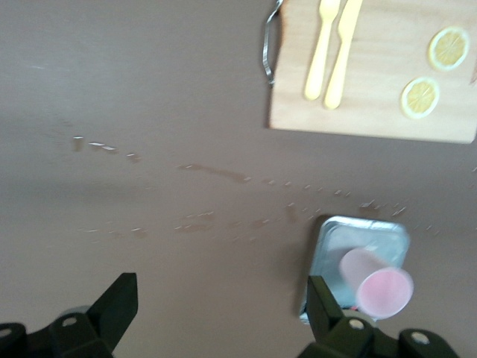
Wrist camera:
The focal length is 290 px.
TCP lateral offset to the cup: 199 mm to the right
